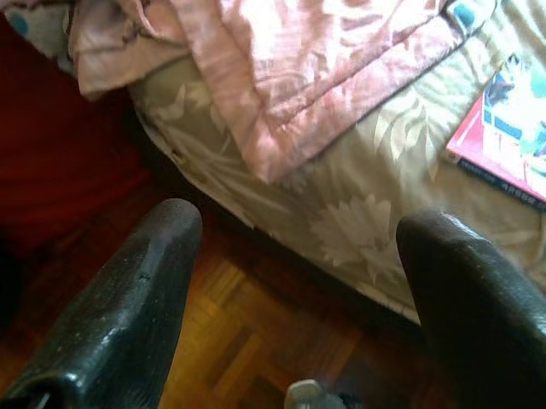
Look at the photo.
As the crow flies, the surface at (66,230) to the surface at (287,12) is 27.8 inches.
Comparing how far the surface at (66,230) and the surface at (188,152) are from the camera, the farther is the surface at (66,230).
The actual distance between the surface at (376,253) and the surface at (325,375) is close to 13.0 inches.
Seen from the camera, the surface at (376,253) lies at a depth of 15.4 inches.
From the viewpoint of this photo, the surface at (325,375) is 23.9 inches away.
